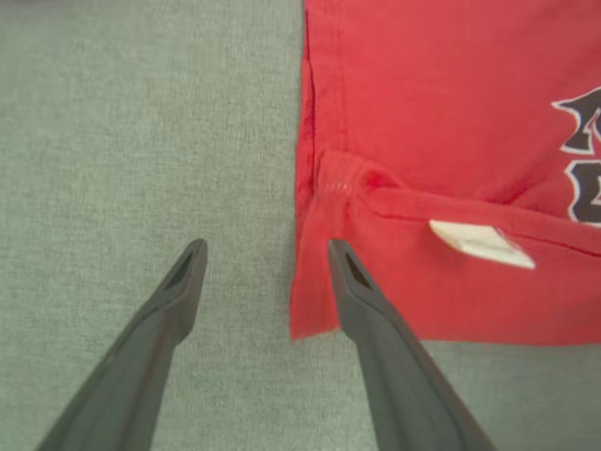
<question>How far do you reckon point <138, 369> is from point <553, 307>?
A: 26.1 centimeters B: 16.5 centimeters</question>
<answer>B</answer>
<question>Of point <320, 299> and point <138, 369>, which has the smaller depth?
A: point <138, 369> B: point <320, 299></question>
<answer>A</answer>
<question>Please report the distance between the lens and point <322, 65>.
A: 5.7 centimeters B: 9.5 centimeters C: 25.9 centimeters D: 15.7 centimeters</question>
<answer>D</answer>
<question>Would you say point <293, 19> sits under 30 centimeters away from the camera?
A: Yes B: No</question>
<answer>A</answer>
